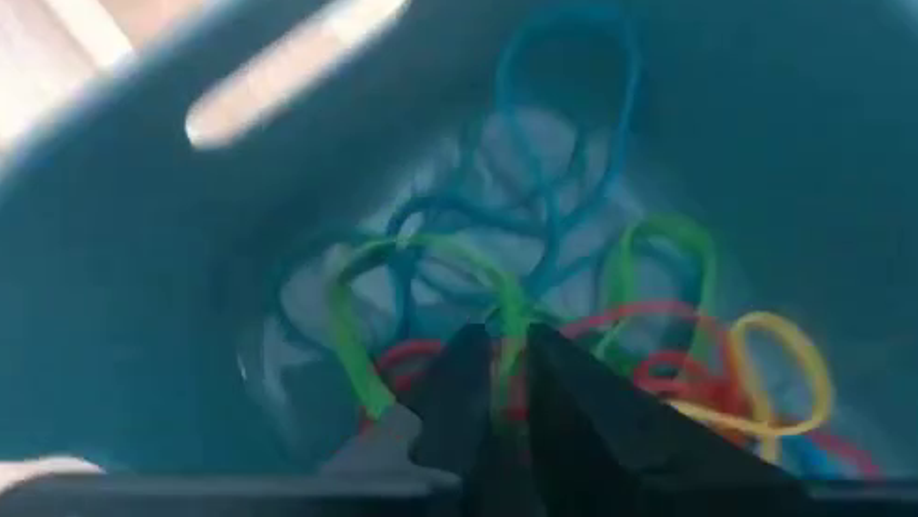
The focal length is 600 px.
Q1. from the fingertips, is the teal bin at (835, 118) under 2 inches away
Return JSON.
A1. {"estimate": false}

